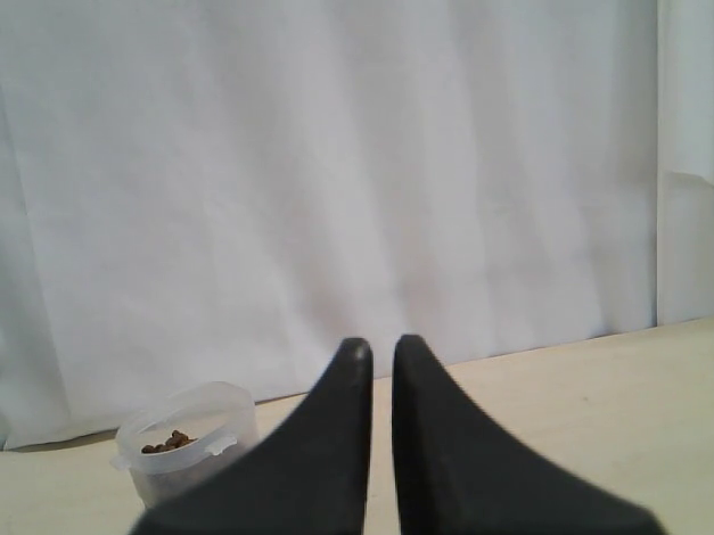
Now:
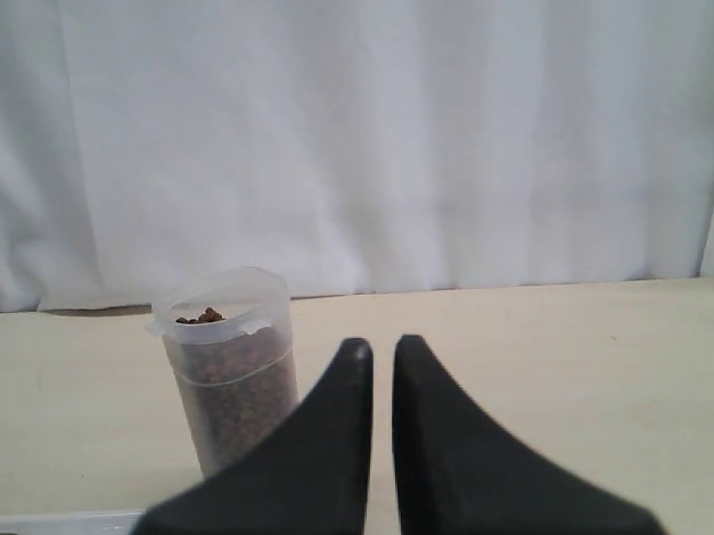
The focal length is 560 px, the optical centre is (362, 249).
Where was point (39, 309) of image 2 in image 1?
[6, 448]
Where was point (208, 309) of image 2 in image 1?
[175, 431]
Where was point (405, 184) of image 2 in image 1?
[364, 273]
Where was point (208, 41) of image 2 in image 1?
[159, 163]
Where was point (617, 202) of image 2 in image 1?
[566, 264]
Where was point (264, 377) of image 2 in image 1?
hidden
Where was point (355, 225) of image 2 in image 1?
[321, 319]
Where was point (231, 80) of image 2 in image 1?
[184, 196]
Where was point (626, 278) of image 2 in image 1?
[590, 336]
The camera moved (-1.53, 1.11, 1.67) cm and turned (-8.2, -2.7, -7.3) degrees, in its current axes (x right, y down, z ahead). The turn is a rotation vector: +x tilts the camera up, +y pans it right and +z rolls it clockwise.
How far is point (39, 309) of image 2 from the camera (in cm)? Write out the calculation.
Match in image 1: (6, 448)
Lens distortion: small
Without the rotation = (6, 448) rotated by (8.2, 2.7, 7.3) degrees = (37, 316)
Shift in y = 316 − 309 = 7 px, too small to triangulate
Estimated depth ≈ 77.9 cm
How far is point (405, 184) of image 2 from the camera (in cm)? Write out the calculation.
Match in image 1: (364, 273)
Lens distortion: small
Without the rotation = (364, 273) rotated by (8.2, 2.7, 7.3) degrees = (392, 195)
Shift in x = 392 − 405 = -13 px
Pixels from centre = 392 − 362 = 30 px
Depth = (focal length × move right − pixels from centre × move ahead) ÷ shift = (560 × (-1.53) − 30 × 1.67) ÷ (-13) = (-856.8 − 50.1) ÷ (-13) = -906.9 ÷ (-13) = 69.8 cm
